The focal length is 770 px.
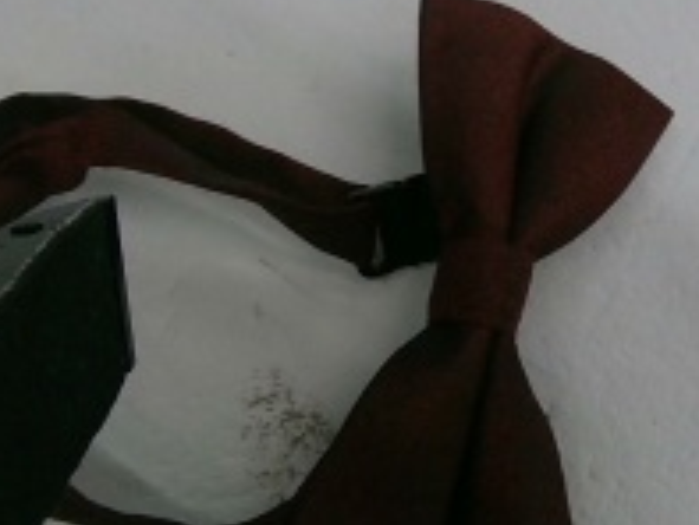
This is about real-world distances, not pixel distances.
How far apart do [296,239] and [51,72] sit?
73mm

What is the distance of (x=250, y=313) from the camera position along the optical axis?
0.162 meters

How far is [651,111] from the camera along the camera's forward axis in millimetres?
159

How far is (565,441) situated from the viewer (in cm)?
15.1

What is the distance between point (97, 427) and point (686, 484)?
111 mm

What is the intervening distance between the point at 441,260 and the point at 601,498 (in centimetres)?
5.5

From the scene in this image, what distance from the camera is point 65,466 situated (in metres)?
0.084

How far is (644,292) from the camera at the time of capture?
0.158 m

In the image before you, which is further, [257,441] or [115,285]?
[257,441]

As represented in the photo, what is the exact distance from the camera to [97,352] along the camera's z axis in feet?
0.302

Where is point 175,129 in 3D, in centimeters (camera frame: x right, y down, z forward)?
(-3.4, -2.6, 15.1)

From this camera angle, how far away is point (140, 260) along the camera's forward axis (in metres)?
0.167

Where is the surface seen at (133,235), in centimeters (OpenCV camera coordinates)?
(-4.6, -0.6, 16.9)

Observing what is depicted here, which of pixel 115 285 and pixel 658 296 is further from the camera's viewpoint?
pixel 658 296

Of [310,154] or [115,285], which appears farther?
[310,154]

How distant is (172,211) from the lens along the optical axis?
170mm

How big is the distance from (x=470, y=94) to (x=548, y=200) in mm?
25
